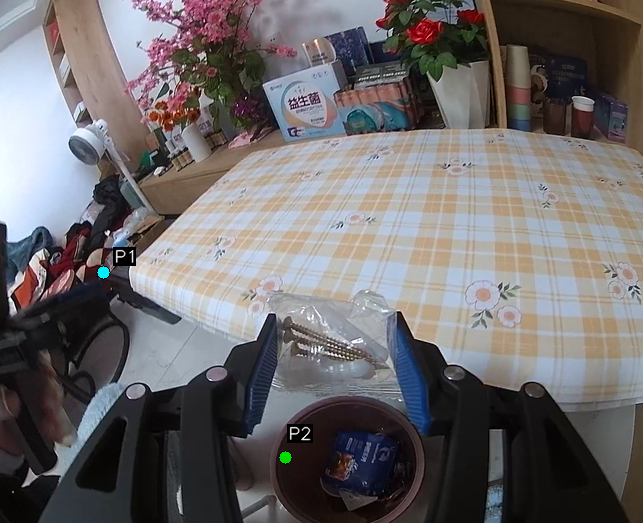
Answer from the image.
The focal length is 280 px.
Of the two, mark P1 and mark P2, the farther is mark P1.
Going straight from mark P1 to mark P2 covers 145 cm.
